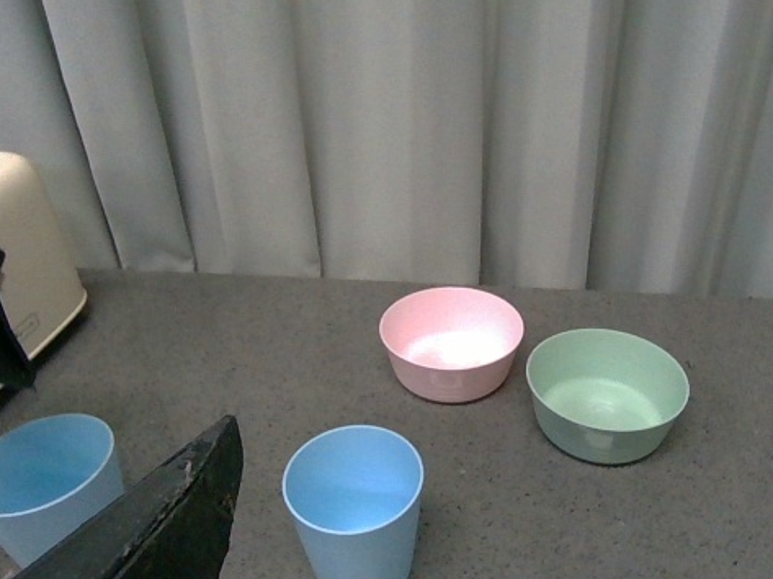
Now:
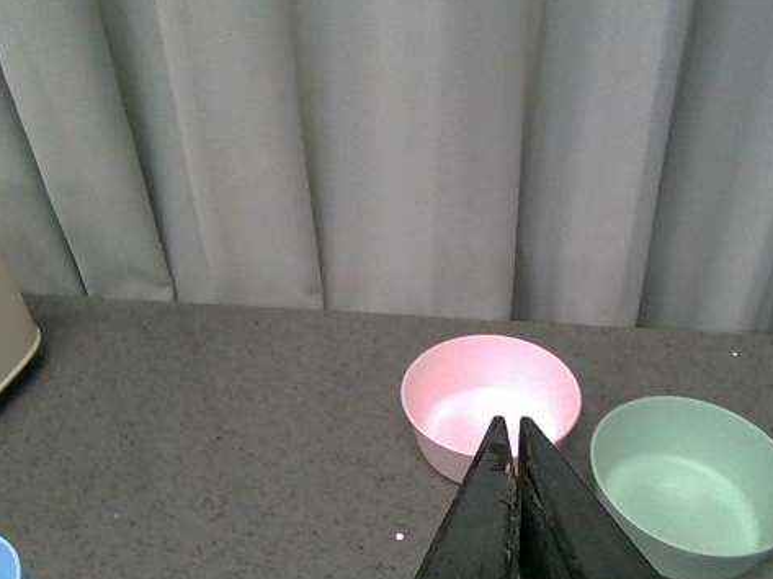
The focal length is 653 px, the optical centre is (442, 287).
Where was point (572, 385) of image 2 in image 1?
[517, 321]
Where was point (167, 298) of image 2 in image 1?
[189, 269]
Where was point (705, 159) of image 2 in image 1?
[635, 145]
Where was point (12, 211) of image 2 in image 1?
[62, 195]
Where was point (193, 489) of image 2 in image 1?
[213, 404]
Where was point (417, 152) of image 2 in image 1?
[395, 141]
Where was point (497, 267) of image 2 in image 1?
[465, 238]
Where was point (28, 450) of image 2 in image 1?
[80, 378]
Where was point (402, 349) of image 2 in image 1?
[386, 306]
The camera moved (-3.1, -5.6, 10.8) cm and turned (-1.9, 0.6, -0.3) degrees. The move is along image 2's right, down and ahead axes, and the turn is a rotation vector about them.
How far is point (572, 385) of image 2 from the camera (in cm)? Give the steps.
Match in image 1: (517, 321)
Lens distortion: small
With the camera's turn undone = (517, 321) rotated by (1.9, -0.6, 0.3) degrees = (510, 300)
Disparity in y = 300 − 385 = -85 px
Pixels from centre = 300 − 287 = 13 px
Depth = (focal length × move down − pixels from centre × move ahead) / disparity = (653 × (-5.6) − 13 × 10.8) / (-85) = (-3656.8 − 140.4) / (-85) = -3797.2 / (-85) = 44.7 cm
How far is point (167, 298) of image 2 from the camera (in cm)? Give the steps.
Match in image 1: (189, 269)
Lens distortion: small
With the camera's turn undone = (189, 269) rotated by (1.9, -0.6, 0.3) degrees = (181, 246)
Disparity in y = 246 − 298 = -52 px
Pixels from centre = 246 − 287 = -41 px
Depth = (focal length × move down − pixels from centre × move ahead) / disparity = (653 × (-5.6) − (-41) × 10.8) / (-52) = (-3656.8 − (-442.8)) / (-52) = -3214 / (-52) = 61.8 cm
